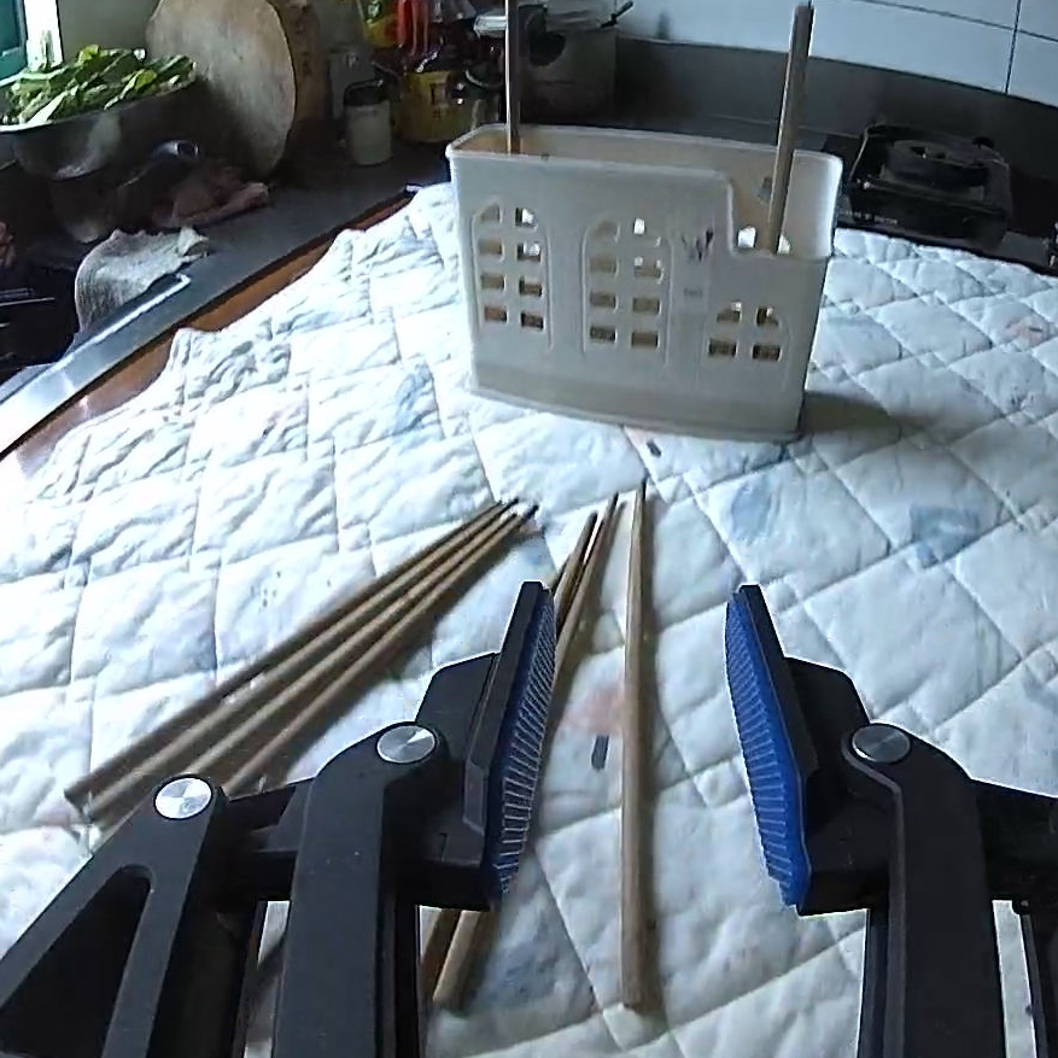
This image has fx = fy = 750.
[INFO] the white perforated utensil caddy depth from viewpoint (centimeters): 36.2
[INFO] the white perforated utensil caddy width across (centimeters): 18.5
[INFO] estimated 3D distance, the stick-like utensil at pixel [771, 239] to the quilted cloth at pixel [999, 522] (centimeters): 18.4
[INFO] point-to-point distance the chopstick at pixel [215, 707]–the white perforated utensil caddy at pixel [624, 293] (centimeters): 26.5
